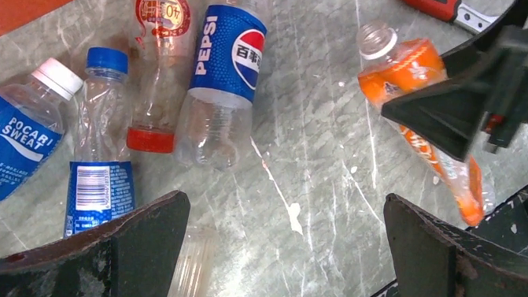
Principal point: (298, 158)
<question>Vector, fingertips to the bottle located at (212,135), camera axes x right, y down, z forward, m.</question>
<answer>(-0.066, -0.037, 0.136)</answer>
